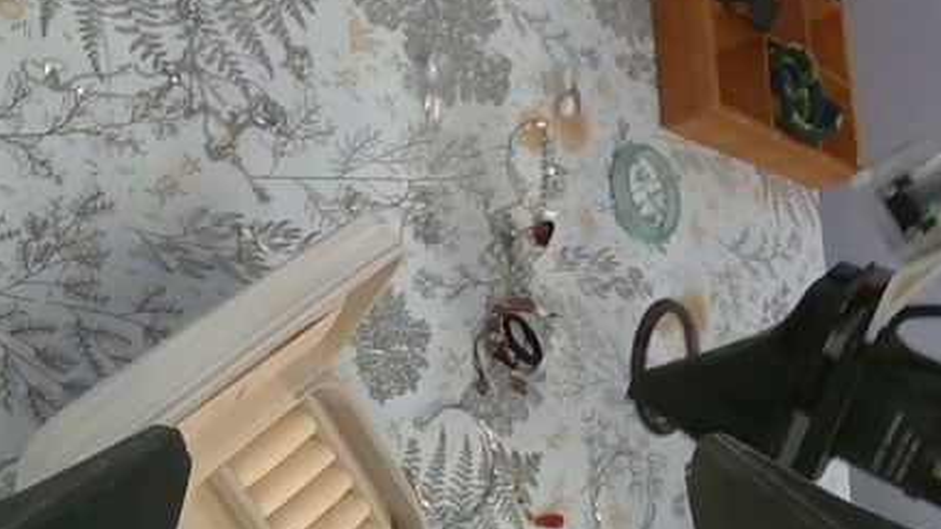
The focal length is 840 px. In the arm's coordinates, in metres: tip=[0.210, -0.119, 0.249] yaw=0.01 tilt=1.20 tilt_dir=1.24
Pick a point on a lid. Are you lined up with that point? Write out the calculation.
Lid: at (316, 299)
Where the gripper would land if lowered straight down: (29, 477)
Error right in the picture ≈ 0.051 m
Error up in the picture ≈ 0.057 m
Picture right, in the arm's axes = (cos(yaw), sin(yaw)) = (cos(0.01), sin(0.01)) = (1.000, 0.010)
Picture up, in the arm's axes = (-sin(yaw), cos(yaw)) = (-0.010, 1.000)
Move = error right · picture right + error up · picture up = 0.051 · (1.000, 0.010) + 0.057 · (-0.010, 1.000) = (0.050, 0.058) m
New position = tip + move = (0.210, -0.119) + (0.050, 0.058) = (0.260, -0.061) m
Length of the move = √(0.050² + 0.058²) = 0.077 m
Lined up (within 0.02 m)? 0.077 ≥ 0.02, so no
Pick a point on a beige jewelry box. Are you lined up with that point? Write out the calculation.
Beige jewelry box: at (301, 525)
Where the gripper would land if lowered straight down: (29, 477)
Error right in the picture ≈ 0.110 m
Error up in the picture ≈ -0.019 m
Picture right, in the arm's axes = (cos(yaw), sin(yaw)) = (cos(0.01), sin(0.01)) = (1.000, 0.010)
Picture up, in the arm's axes = (-sin(yaw), cos(yaw)) = (-0.010, 1.000)
Move = error right · picture right + error up · picture up = 0.110 · (1.000, 0.010) + (-0.019) · (-0.010, 1.000) = (0.110, -0.018) m
New position = tip + move = (0.210, -0.119) + (0.110, -0.018) = (0.320, -0.137) m
Length of the move = √(0.110² + (-0.018)²) = 0.111 m
Lined up (within 0.02 m)? 0.111 ≥ 0.02, so no
